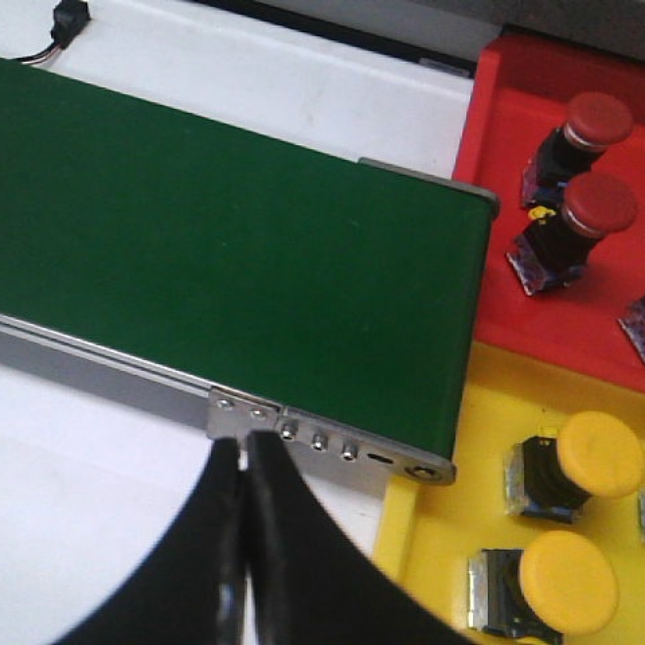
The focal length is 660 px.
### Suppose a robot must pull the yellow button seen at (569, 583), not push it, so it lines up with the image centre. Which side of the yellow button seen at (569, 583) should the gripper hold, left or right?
left

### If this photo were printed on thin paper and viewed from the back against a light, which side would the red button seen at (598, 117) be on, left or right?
left

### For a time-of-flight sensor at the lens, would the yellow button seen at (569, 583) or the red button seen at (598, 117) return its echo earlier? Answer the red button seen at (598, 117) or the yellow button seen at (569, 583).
the yellow button

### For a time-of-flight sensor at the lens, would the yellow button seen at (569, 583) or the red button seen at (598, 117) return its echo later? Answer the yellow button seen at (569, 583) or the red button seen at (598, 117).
the red button

